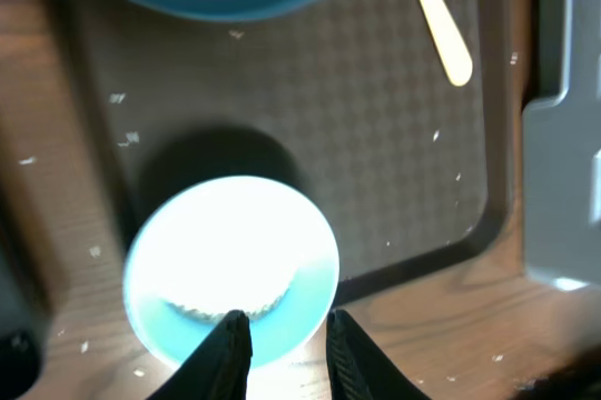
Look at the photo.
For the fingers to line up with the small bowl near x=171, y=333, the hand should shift seven centimetres to the left.
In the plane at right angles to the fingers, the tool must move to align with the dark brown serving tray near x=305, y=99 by one centimetre to the right and three centimetres up.
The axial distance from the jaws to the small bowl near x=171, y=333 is nine centimetres.
